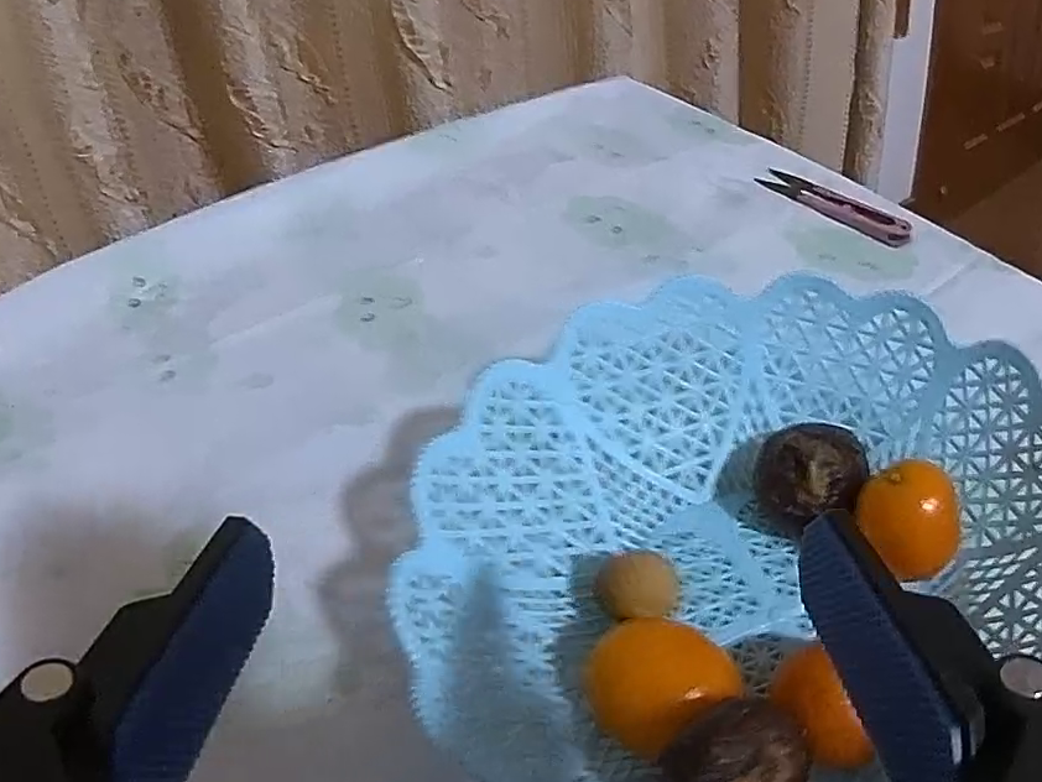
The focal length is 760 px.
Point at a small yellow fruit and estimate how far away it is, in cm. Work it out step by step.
Position in the image: (636, 584)
Endpoints: (595, 585), (678, 585)
Size in pixels = 678 − 595 = 83 px
Real size ≈ 2.4 cm
Depth = focal length × real size / size in pixels = 760 × 2.4 / 83 = 22.0 cm
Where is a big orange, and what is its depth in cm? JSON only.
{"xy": [807, 686], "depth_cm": 16.8}
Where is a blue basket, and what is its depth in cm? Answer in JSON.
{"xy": [608, 446], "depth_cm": 25.9}
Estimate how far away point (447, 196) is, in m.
0.448
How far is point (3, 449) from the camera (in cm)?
30.7
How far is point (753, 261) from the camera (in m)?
0.372
